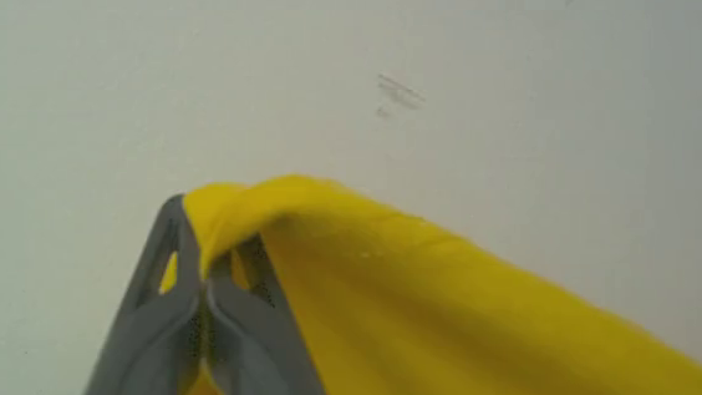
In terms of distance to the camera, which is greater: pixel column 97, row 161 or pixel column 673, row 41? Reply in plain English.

Pixel column 673, row 41 is further.

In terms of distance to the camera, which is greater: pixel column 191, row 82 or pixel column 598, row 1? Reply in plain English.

Pixel column 598, row 1 is further.

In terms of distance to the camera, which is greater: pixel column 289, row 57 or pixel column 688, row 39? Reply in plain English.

Pixel column 688, row 39 is further.

